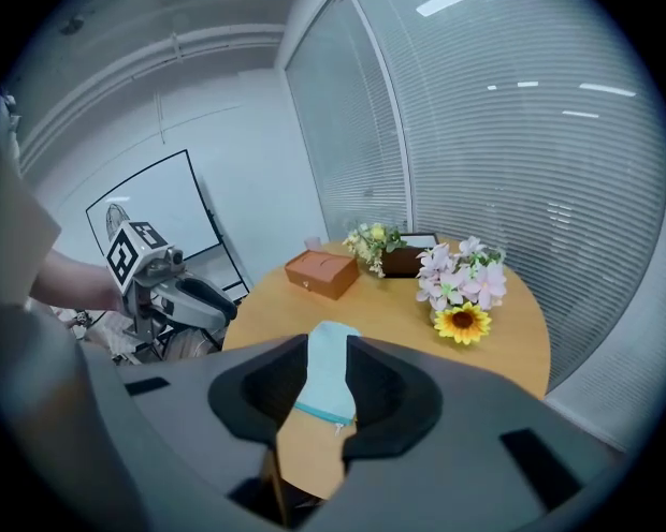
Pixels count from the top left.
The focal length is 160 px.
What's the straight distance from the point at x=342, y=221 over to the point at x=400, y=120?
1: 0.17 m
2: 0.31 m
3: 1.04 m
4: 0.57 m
3: 1.04 m
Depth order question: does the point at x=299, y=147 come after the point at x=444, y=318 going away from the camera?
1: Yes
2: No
1: Yes
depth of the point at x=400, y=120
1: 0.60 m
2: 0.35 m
1: 0.60 m
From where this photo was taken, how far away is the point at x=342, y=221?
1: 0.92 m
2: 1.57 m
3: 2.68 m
2: 1.57 m
